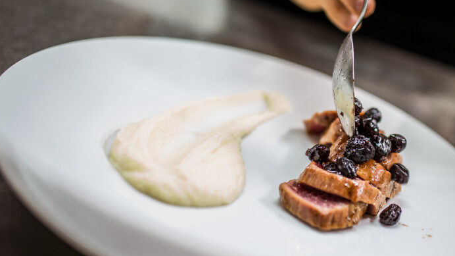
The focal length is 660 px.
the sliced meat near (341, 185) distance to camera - 40.1 centimetres.
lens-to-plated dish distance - 36.2 centimetres.
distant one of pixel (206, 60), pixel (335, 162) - Pixel (206, 60).
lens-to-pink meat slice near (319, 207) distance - 37.8 centimetres.
